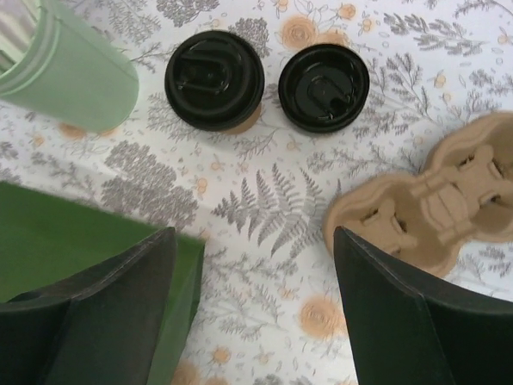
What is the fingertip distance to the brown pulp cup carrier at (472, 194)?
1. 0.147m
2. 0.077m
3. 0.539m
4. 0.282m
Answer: 4. 0.282m
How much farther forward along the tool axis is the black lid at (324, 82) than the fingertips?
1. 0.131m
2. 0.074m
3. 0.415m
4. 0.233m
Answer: 4. 0.233m
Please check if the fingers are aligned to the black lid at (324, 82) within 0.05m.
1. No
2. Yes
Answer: 1. No
